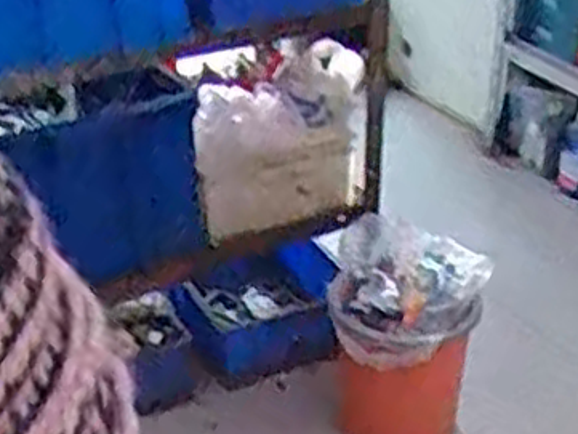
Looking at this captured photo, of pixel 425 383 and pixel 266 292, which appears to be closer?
pixel 425 383

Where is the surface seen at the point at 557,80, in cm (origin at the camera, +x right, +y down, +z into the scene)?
(61.5, -31.3, 235.6)

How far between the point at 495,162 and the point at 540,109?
0.892 ft

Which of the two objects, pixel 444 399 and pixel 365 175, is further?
pixel 365 175

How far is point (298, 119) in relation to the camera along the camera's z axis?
1714 millimetres

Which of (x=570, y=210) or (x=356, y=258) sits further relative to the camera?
(x=570, y=210)

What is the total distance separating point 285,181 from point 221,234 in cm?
16.2

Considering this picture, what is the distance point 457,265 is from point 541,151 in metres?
0.999

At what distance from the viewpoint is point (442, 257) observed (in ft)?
5.645

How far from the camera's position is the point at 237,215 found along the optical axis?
71.70 inches

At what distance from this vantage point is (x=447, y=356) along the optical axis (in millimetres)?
1612

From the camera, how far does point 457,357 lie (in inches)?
63.43

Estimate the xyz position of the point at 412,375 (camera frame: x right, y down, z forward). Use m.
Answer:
(0.202, 0.260, 1.677)

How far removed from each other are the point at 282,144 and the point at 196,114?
0.149m

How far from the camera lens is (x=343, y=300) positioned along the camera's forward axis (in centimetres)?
168.1

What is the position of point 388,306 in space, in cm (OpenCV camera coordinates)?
(15.6, 14.1, 162.3)

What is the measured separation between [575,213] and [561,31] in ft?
1.696

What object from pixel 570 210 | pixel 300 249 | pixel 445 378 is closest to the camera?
pixel 445 378

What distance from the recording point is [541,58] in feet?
7.636

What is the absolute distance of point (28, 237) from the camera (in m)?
0.252

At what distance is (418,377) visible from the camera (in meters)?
1.684

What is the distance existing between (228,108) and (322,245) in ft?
0.933

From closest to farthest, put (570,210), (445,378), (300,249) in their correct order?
(445,378) < (300,249) < (570,210)
